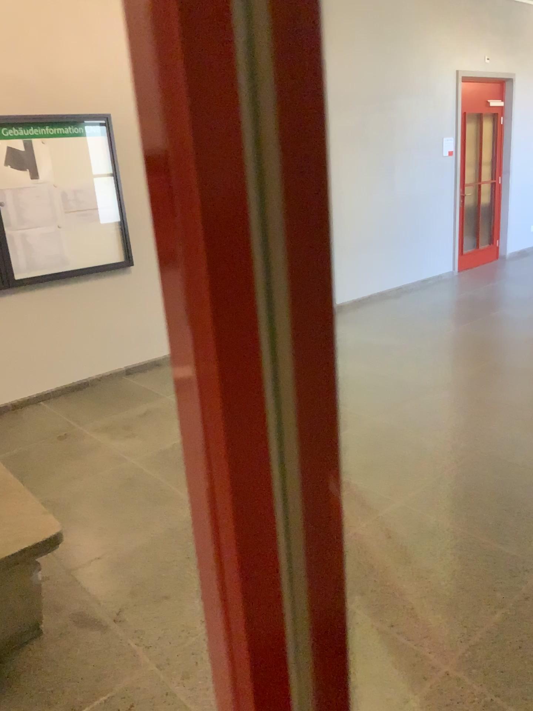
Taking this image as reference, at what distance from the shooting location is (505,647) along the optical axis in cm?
189

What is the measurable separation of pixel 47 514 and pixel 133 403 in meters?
2.12

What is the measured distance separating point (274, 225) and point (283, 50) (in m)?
0.07

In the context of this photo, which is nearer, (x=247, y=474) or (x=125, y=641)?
(x=247, y=474)

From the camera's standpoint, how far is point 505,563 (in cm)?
223

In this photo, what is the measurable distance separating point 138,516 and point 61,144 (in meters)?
2.80

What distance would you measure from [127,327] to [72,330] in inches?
18.4

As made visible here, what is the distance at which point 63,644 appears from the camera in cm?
208

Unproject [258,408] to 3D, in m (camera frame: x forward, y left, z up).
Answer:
(0.25, 0.00, -0.03)

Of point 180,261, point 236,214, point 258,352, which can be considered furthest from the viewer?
point 180,261

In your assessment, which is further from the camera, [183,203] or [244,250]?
[183,203]

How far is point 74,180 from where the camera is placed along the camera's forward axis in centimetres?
434

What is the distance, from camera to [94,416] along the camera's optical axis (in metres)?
4.05

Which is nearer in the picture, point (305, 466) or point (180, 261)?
point (305, 466)

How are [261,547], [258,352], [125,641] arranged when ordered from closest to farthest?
[258,352] < [261,547] < [125,641]

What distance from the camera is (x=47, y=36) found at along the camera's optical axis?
13.3ft

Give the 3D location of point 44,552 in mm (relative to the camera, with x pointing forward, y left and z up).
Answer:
(2002, 749, -694)

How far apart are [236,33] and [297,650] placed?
0.95 feet

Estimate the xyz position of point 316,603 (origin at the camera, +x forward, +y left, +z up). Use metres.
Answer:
(0.30, -0.03, -0.13)

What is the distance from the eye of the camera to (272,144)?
0.76ft

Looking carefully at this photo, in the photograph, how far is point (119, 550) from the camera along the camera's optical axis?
2.58 meters

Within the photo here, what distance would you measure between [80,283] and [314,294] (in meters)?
4.51

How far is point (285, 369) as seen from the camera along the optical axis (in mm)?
258
